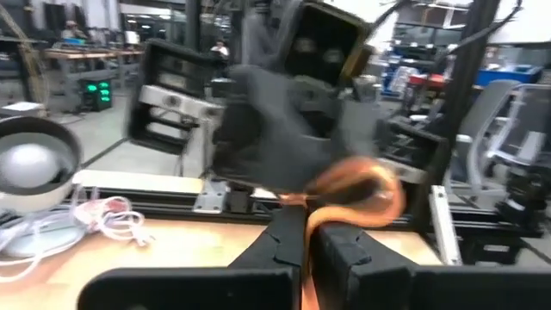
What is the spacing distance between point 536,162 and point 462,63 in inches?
11.48

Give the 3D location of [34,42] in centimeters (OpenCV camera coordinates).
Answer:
(-308.8, -146.4, 350.9)

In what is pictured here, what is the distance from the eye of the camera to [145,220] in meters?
0.498

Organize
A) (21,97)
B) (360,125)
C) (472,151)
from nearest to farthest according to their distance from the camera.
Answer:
(360,125)
(472,151)
(21,97)

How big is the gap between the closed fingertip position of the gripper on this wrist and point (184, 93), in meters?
0.094

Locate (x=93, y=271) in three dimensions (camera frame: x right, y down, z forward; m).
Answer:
(-0.254, 0.157, 0.381)

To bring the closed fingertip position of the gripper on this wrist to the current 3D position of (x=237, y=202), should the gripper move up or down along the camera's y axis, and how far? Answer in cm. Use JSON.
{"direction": "down", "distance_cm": 6.5}

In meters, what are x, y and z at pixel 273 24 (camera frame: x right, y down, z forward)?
(-0.003, -0.102, 0.214)

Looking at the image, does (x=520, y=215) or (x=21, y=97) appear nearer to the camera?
(x=520, y=215)

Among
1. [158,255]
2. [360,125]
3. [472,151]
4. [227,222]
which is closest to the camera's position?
[360,125]

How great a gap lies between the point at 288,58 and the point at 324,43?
0.91 inches

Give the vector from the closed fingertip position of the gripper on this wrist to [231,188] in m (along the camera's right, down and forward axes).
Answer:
(-0.097, 0.038, 0.414)

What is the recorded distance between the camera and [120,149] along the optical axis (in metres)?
2.981

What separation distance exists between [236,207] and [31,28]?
4.697 meters

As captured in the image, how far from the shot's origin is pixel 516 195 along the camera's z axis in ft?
1.894

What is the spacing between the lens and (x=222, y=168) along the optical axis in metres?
0.143

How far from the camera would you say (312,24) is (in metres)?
0.162

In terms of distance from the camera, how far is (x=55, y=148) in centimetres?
39.2

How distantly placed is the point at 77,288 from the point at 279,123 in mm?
393

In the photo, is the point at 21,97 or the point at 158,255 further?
the point at 21,97

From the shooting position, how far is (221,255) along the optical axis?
17.32 inches

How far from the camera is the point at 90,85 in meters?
4.080

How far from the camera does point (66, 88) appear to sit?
380.9cm

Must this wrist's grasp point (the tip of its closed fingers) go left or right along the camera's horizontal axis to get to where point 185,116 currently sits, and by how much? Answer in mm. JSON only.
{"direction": "left", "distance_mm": 62}

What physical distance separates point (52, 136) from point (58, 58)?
14.506 ft

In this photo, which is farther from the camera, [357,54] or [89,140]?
[89,140]

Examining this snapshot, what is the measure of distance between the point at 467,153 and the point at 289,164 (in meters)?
1.947
